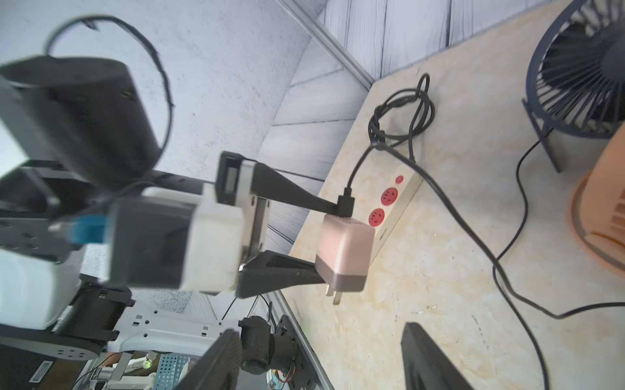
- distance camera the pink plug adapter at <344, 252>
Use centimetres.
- ~13.8 cm
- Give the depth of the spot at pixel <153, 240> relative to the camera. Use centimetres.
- ~7.3 cm
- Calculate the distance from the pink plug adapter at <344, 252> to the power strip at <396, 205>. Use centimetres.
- ~29.9 cm
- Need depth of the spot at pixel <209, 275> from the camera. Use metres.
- ~0.081 m
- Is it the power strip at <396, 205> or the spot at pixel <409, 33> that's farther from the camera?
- The spot at pixel <409, 33>
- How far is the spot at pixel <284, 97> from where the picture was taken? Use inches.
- ~26.2 in
